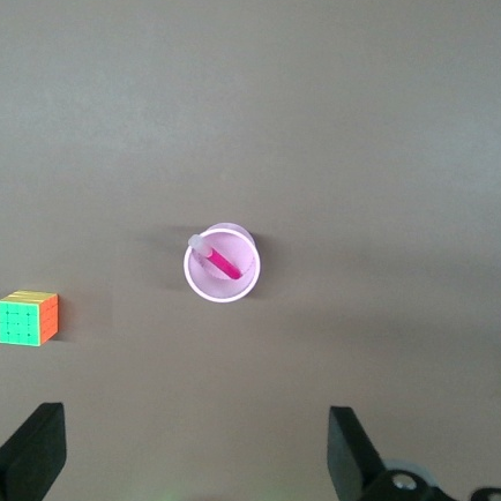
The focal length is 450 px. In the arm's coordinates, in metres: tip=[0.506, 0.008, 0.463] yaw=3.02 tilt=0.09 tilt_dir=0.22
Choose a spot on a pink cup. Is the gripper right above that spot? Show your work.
Pink cup: pixel (204, 274)
Spot straight below the gripper: (246, 271)
Gap right in the image ≈ -0.055 m
Gap up in the image ≈ -0.002 m
Image right, in the arm's axes = (cos(yaw), sin(yaw)) = (cos(3.02), sin(3.02)) = (-0.993, 0.121)
Image up, in the arm's axes = (-sin(yaw), cos(yaw)) = (-0.121, -0.993)
Move = gap right * image right + gap up * image up = -0.055 * (-0.993, 0.121) + (-0.002) * (-0.121, -0.993) = (0.055, -0.005) m
Goal = tip + move = (0.506, 0.008) + (0.055, -0.005) = (0.561, 0.003) m
Length of the move = sqrt(0.055^2 + (-0.005)^2) = 0.055 m
Lined up (within 0.02 m)? 0.055 >= 0.02, so no
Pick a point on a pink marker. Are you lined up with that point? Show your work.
Pink marker: pixel (196, 242)
Spot straight below the gripper: (246, 271)
Gap right in the image ≈ -0.053 m
Gap up in the image ≈ 0.045 m
Image right, in the arm's axes = (cos(yaw), sin(yaw)) = (cos(3.02), sin(3.02)) = (-0.993, 0.121)
Image up, in the arm's axes = (-sin(yaw), cos(yaw)) = (-0.121, -0.993)
Move = gap right * image right + gap up * image up = -0.053 * (-0.993, 0.121) + 0.045 * (-0.121, -0.993) = (0.047, -0.051) m
Goal = tip + move = (0.506, 0.008) + (0.047, -0.051) = (0.553, -0.043) m
Length of the move = sqrt(0.047^2 + (-0.051)^2) = 0.069 m
Lined up (within 0.02 m)? 0.069 >= 0.02, so no
